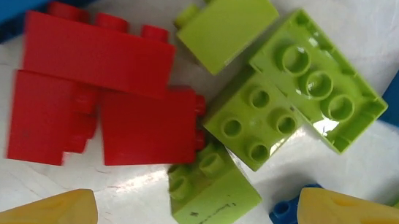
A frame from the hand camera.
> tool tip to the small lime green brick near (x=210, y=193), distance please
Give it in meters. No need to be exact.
about 0.02 m
